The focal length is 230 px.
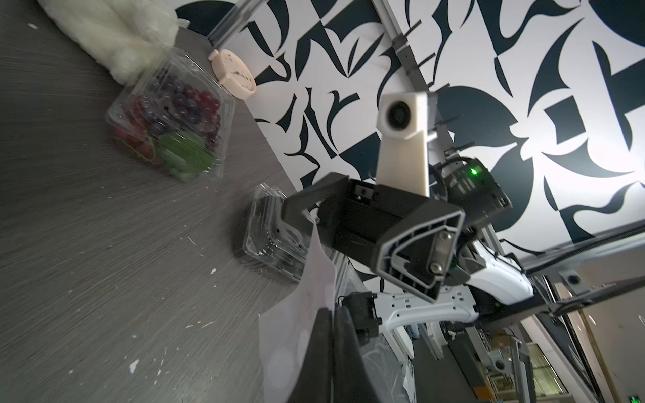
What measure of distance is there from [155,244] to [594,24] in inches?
37.68

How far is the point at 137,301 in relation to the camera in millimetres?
271

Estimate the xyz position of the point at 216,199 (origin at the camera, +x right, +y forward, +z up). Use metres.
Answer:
(-0.218, 0.437, -0.009)

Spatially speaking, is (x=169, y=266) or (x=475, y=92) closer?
(x=169, y=266)

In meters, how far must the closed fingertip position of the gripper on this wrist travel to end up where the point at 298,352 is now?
0.023

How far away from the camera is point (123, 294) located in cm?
26.3

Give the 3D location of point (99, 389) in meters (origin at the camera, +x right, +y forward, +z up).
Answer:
(-0.222, 0.219, -0.178)

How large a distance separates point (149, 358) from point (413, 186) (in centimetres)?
34.0

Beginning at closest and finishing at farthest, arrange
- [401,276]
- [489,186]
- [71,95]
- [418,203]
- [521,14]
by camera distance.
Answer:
[401,276], [418,203], [489,186], [71,95], [521,14]

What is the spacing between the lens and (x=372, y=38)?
61.5 centimetres

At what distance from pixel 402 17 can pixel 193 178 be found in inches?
24.42

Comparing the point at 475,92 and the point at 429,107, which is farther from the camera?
the point at 475,92

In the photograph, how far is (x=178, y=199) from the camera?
0.372 meters

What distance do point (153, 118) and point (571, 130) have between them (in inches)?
34.73

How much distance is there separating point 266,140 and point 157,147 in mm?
386

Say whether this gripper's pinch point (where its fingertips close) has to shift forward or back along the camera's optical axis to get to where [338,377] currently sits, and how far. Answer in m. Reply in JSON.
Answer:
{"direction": "back", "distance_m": 0.033}

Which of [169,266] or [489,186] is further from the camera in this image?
[169,266]

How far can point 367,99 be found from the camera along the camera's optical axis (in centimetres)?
66.0

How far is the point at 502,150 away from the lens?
2.005 feet

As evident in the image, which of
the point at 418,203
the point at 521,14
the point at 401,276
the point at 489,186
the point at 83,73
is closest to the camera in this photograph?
the point at 401,276

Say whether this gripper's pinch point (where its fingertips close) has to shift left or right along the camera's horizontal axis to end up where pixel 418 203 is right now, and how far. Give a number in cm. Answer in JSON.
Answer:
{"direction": "right", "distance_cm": 6.7}

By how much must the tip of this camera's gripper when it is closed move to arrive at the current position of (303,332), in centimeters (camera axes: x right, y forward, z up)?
(-1.2, 0.6, -0.8)

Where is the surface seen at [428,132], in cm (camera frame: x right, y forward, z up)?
(8.0, 18.1, 4.6)

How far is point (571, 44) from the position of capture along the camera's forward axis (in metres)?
0.520

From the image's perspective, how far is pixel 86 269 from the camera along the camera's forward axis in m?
0.245

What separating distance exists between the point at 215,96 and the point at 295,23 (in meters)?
0.385

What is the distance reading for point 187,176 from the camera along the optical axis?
385mm
